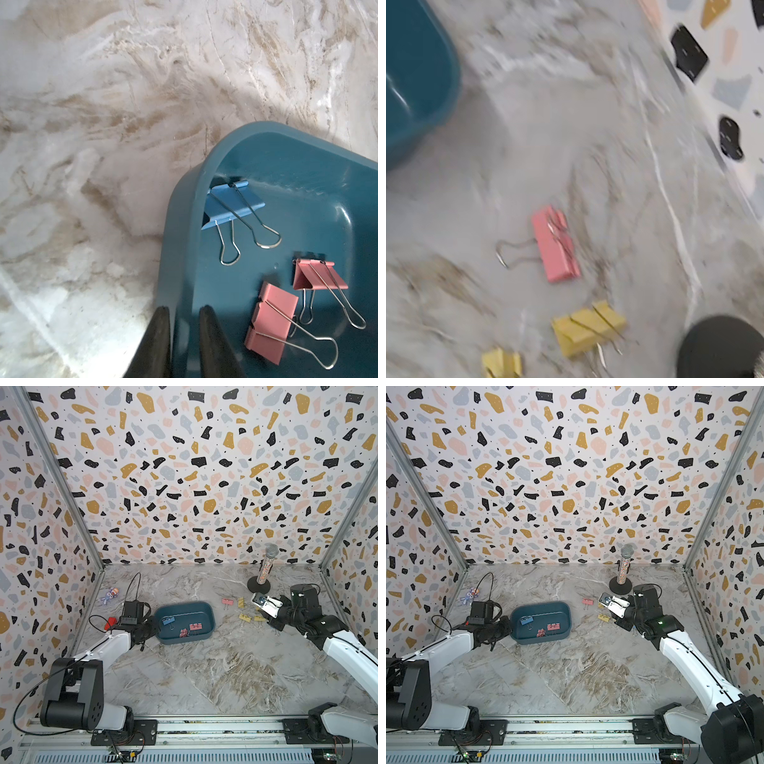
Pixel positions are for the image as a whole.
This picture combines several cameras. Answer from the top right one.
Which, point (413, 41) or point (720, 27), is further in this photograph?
point (720, 27)

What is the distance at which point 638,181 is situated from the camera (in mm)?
450

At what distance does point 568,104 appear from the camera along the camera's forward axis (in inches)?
17.58

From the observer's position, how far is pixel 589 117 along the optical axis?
453 millimetres

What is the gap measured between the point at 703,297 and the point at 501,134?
0.218 metres

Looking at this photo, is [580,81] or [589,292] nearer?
[589,292]

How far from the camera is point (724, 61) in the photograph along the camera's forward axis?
547 millimetres

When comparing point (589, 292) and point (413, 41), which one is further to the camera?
point (589, 292)

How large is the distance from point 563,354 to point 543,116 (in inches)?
7.44

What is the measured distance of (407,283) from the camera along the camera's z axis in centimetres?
30.3

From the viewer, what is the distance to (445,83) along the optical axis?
0.318 m

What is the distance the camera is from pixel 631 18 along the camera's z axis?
0.551m

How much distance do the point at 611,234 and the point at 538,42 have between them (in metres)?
0.176

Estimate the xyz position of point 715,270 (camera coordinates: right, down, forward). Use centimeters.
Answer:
(13.1, 7.3, 45.1)

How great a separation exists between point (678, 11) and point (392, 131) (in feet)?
1.179

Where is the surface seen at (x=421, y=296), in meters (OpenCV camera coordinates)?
(-0.099, 0.065, 0.304)

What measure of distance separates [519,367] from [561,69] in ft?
0.849

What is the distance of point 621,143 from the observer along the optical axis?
46.0 centimetres

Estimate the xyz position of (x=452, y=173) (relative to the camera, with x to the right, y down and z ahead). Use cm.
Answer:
(-8.9, -0.8, 35.6)

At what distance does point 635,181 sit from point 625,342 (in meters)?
0.142

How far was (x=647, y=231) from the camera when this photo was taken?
1.405ft

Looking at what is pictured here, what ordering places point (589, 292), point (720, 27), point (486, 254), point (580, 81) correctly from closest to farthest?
point (486, 254)
point (589, 292)
point (580, 81)
point (720, 27)

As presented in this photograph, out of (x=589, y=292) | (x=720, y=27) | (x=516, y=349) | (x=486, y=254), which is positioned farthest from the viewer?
(x=720, y=27)
